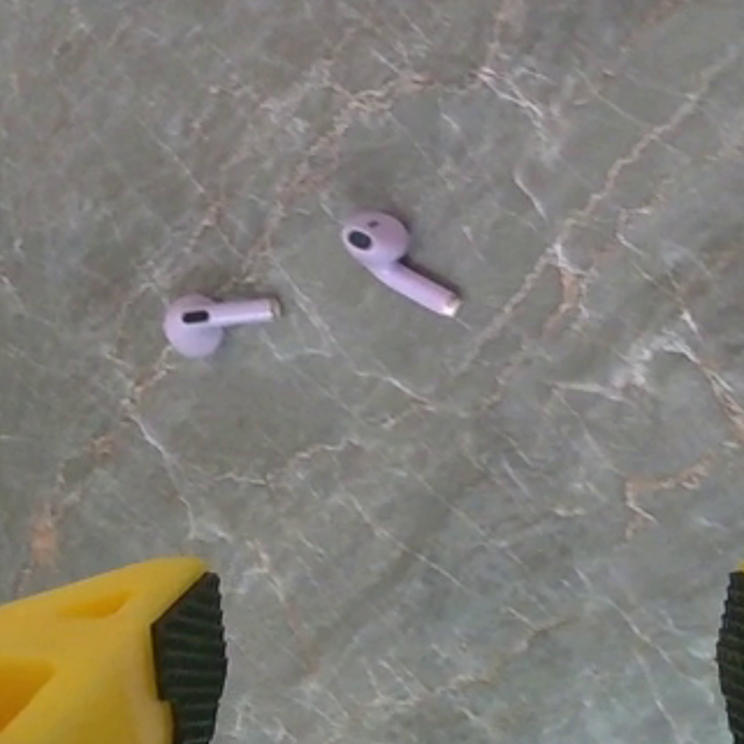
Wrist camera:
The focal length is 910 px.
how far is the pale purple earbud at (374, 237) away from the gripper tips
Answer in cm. 13
